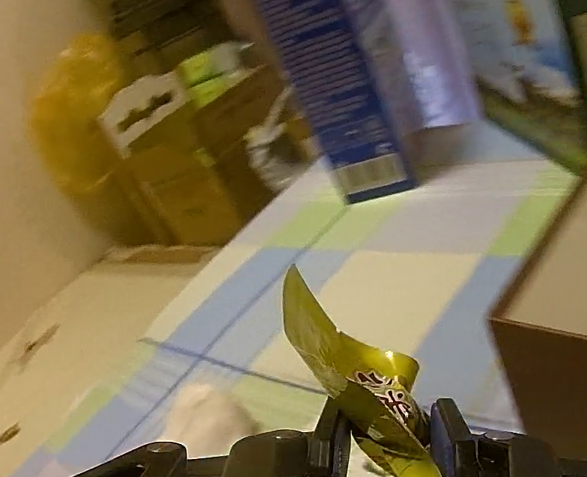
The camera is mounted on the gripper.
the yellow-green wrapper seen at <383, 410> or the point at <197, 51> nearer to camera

The yellow-green wrapper seen at <383, 410>.

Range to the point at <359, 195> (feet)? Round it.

2ft.

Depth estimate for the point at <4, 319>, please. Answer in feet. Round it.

5ft.

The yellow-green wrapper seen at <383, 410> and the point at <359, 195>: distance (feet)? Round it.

2ft.

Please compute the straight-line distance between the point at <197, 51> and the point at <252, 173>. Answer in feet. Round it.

3ft.

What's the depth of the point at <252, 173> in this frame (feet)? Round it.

5ft.

